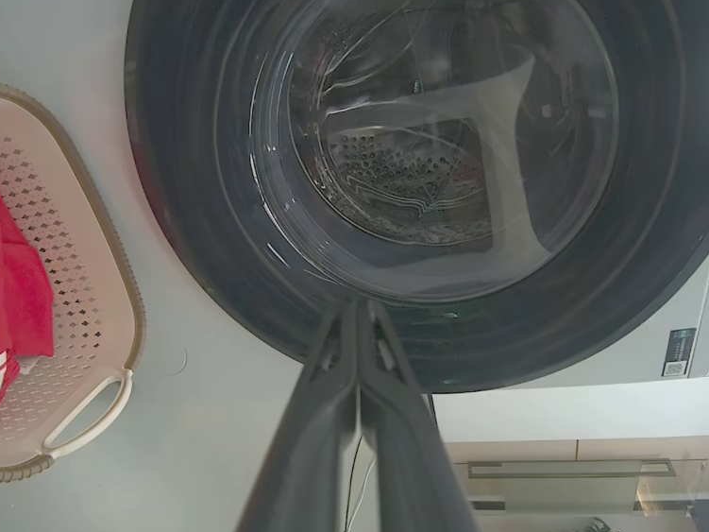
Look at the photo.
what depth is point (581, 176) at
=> 0.376 metres
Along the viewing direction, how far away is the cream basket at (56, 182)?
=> 0.389 metres
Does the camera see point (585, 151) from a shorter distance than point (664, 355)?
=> yes
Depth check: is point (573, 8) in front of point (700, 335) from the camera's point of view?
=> yes
